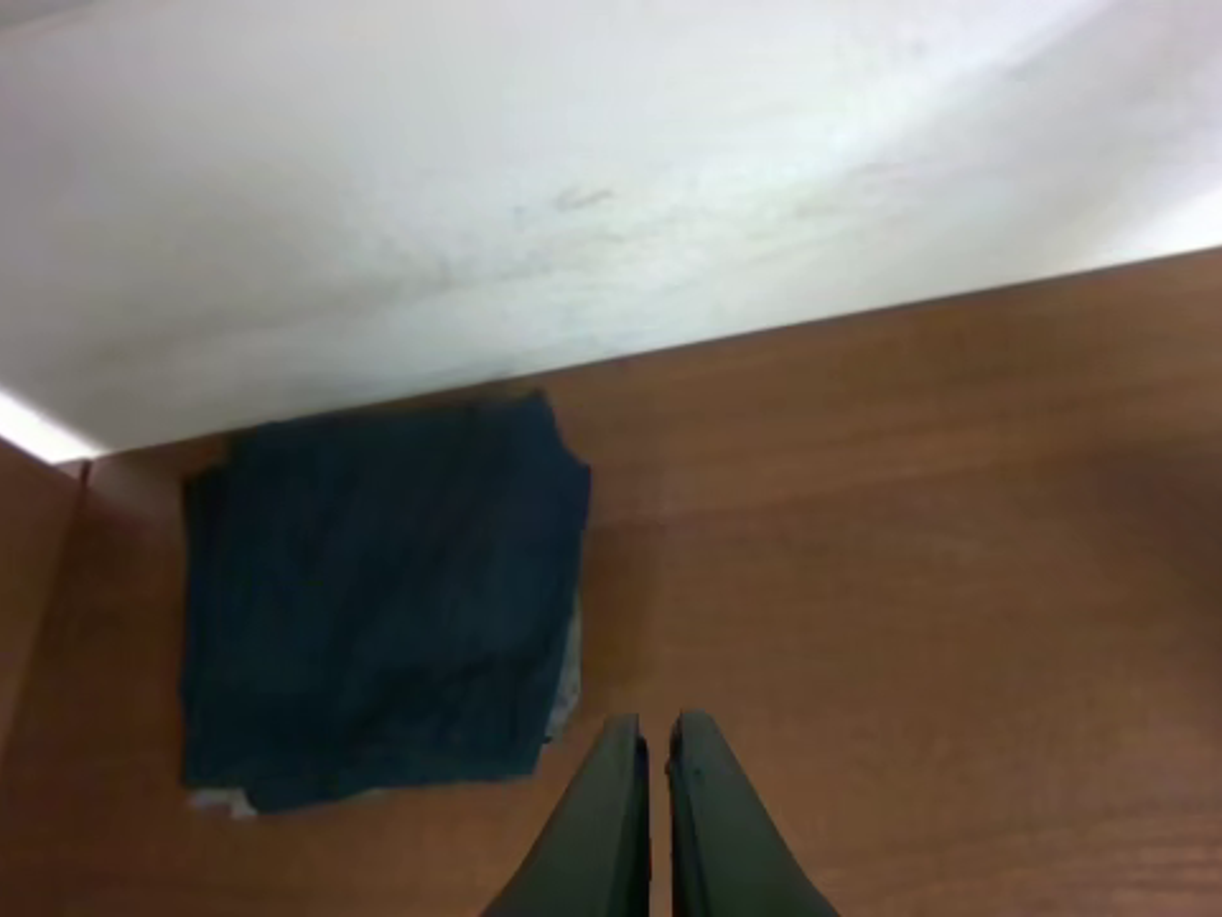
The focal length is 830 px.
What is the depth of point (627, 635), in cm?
56.7
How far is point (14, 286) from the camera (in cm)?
55.8
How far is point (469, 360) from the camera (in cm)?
66.9
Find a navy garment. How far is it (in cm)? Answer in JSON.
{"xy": [390, 523], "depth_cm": 56.6}
